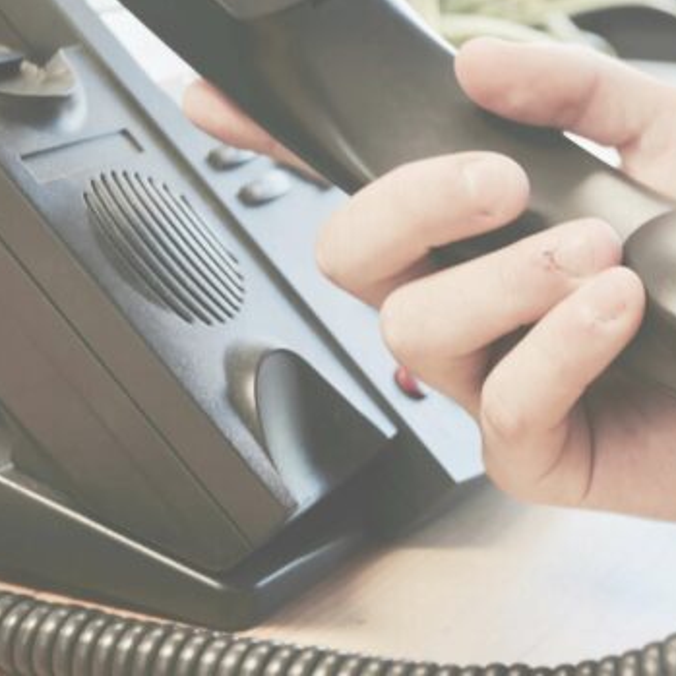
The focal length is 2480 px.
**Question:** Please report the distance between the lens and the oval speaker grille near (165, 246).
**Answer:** It's 58.6 centimetres away.

